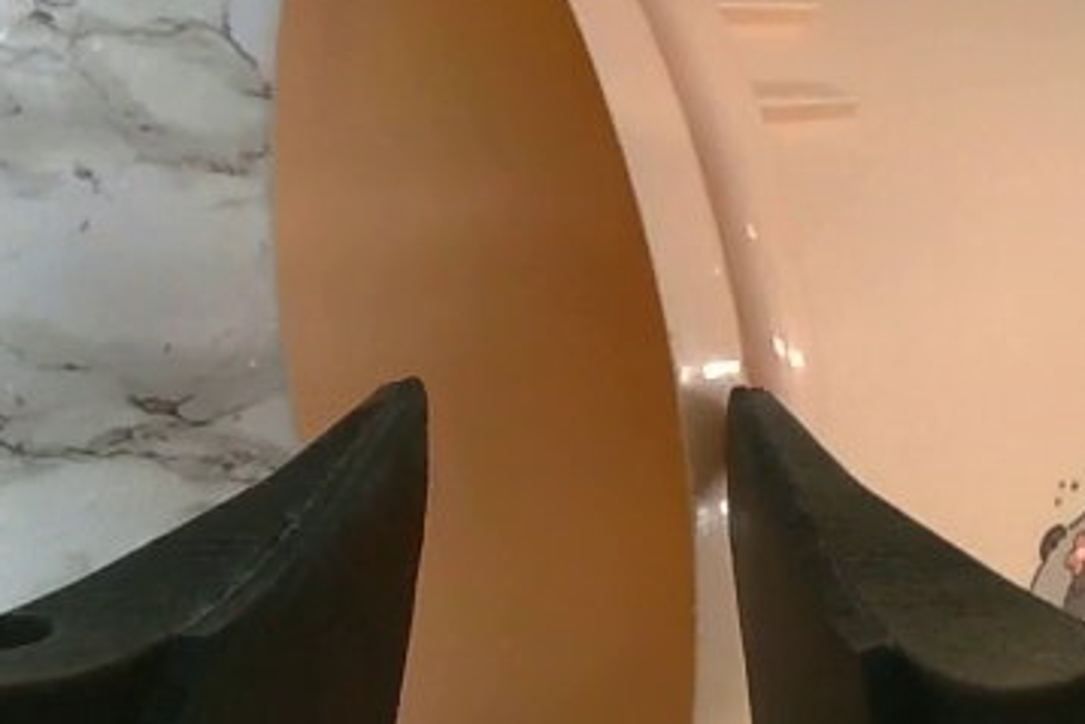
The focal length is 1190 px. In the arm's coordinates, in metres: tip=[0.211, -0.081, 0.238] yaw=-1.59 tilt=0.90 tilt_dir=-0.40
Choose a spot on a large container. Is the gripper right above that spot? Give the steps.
Large container: pixel (1065, 183)
Going straight down, the gripper lands at: (306, 295)
Gap right in the image ≈ 0.087 m
Gap up in the image ≈ 0.029 m
Image right, in the arm's axes = (cos(yaw), sin(yaw)) = (cos(-1.59), sin(-1.59)) = (-0.019, -1.000)
Image up, in the arm's axes = (-sin(yaw), cos(yaw)) = (1.000, -0.019)
Move = gap right × image right + gap up × image up = 0.087 × (-0.019, -1.000) + 0.029 × (1.000, -0.019) = (0.027, -0.088) m
New position = tip + move = (0.211, -0.081) + (0.027, -0.088) = (0.238, -0.169) m
Length of the move = √(0.027² + (-0.088)²) = 0.092 m
Lined up (within 0.02 m)? 0.092 ≥ 0.02, so no
